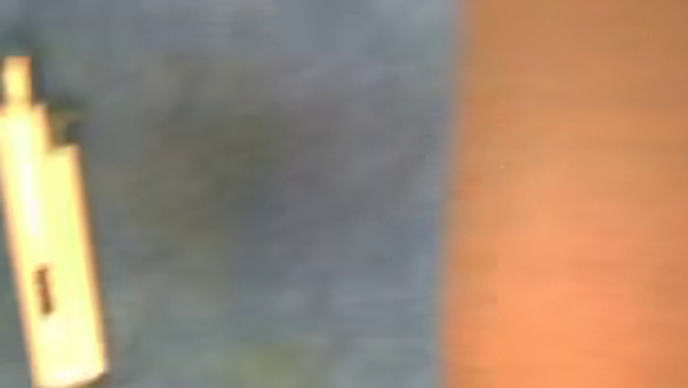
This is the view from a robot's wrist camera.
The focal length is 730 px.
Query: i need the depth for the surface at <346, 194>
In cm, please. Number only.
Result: 30.0
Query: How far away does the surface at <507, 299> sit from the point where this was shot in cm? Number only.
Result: 31.4
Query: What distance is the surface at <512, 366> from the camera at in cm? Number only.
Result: 31.9
